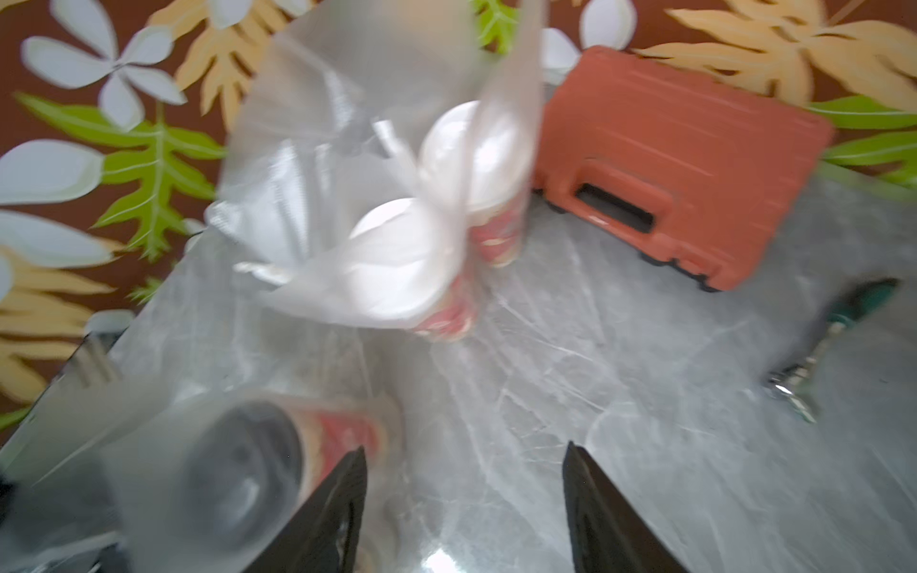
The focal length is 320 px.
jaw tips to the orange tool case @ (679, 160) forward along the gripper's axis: 29.0 cm
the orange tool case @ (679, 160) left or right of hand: right
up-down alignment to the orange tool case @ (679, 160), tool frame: up by 4.8 cm
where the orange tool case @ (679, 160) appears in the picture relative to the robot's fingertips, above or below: above
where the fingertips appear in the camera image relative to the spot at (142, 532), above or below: above
